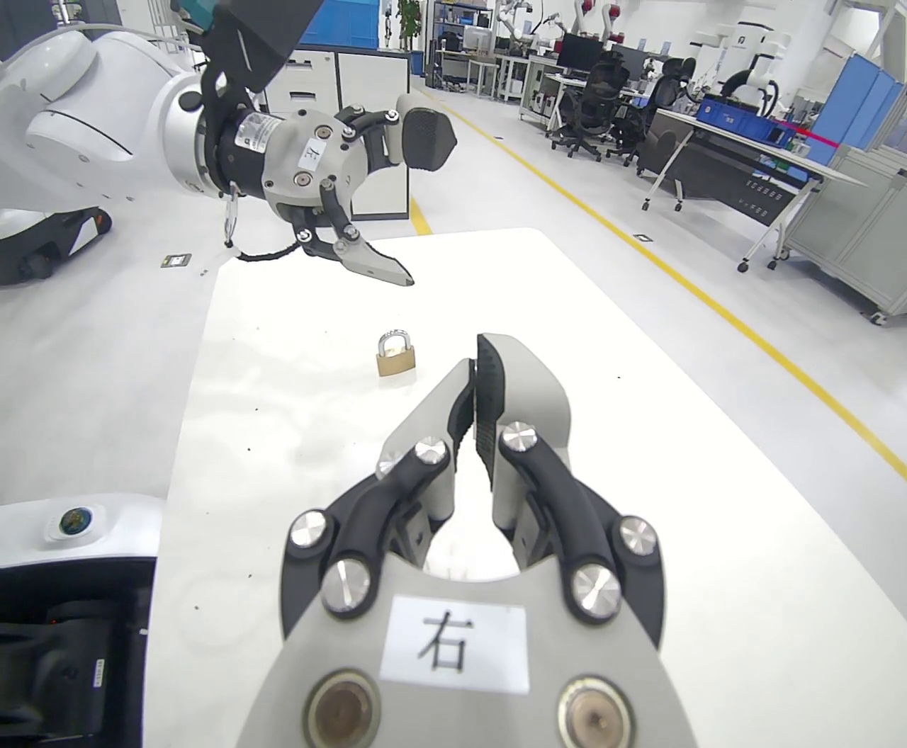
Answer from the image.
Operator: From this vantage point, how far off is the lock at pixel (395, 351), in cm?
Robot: about 39.3 cm
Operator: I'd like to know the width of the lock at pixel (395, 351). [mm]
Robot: about 44 mm
